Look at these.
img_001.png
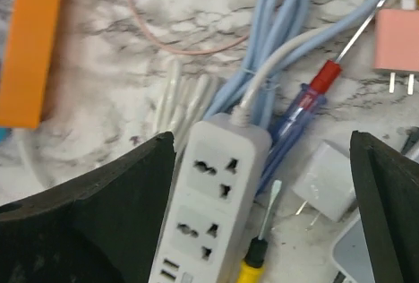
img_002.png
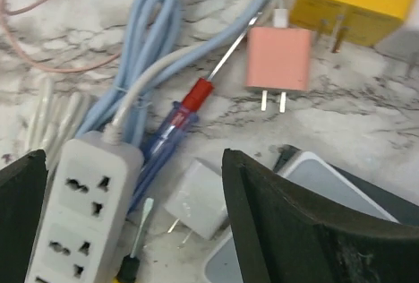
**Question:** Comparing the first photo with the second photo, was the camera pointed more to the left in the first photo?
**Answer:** yes

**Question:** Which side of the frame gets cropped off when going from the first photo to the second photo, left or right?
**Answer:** left

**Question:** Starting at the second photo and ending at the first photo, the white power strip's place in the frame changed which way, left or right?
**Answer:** right

